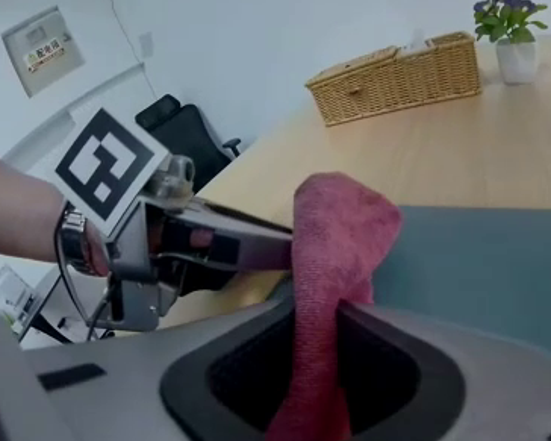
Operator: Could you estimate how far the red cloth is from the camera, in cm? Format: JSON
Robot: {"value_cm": 11.5}
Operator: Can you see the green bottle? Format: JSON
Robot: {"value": false}
